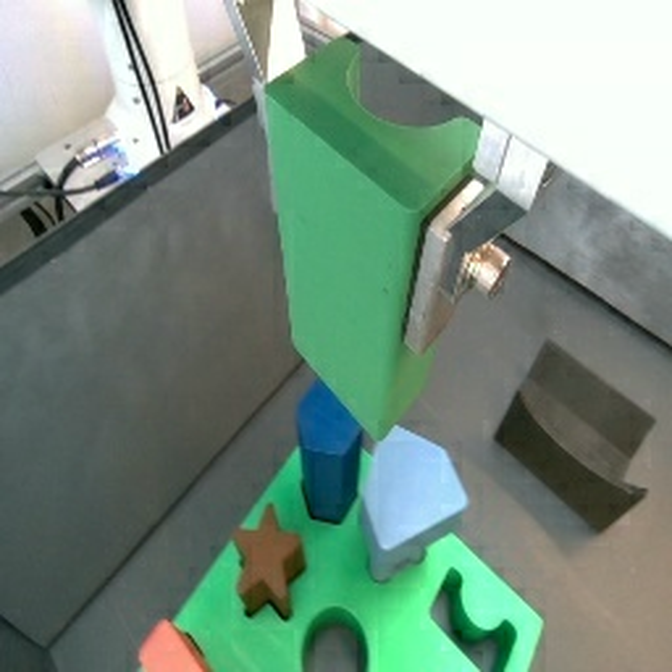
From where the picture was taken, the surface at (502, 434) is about 43.9 cm away.
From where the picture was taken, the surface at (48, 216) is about 79.4 cm away.
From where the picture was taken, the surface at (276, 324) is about 47.5 cm away.
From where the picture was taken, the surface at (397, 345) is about 14.7 cm away.
